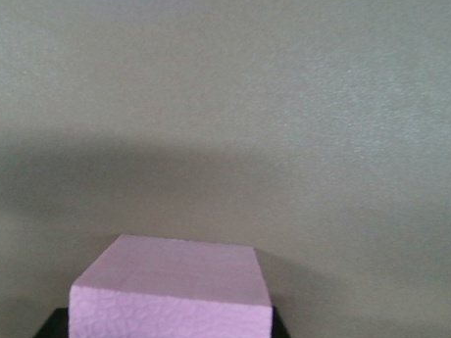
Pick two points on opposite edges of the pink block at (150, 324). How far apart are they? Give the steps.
Real span ≈ 5.9 cm
Endpoints: (70, 324), (271, 324)
Span in pixels = 271 − 70 = 201 px
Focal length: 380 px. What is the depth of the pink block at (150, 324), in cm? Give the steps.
Depth = focal length × real span ÷ span in pixels = 380 × 5.9 ÷ 201 = 11.2 cm
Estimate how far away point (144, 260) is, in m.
0.14
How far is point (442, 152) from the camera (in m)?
0.16
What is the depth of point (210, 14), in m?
0.16
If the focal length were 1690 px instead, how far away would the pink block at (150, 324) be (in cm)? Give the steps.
Depth = focal length × real span ÷ span in pixels = 1690 × 5.9 ÷ 201 = 49.6 cm
